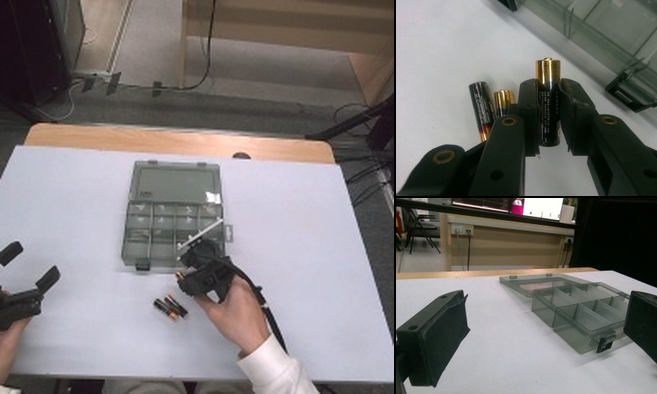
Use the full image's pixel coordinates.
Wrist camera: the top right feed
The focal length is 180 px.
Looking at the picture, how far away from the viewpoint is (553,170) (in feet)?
0.435

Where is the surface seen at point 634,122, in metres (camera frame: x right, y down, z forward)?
(0.078, 0.017, 0.123)

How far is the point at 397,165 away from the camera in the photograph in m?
0.159

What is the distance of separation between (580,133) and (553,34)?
88 millimetres

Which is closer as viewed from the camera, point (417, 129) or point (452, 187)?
point (452, 187)

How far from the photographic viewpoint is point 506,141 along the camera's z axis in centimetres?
6.2

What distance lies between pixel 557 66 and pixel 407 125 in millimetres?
142

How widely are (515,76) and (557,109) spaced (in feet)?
0.178

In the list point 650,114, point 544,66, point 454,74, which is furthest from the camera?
point 454,74

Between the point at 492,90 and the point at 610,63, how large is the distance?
0.089m

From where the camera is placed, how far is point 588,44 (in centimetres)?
10.9

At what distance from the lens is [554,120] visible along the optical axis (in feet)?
0.326

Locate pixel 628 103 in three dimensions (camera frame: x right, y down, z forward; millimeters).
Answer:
(70, 4, 117)

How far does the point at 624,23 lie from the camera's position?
12.7 cm

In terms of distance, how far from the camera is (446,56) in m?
0.154

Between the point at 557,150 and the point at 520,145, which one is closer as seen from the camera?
the point at 520,145

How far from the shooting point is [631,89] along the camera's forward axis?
0.100m

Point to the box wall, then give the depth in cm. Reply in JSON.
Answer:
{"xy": [623, 61], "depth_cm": 9.3}
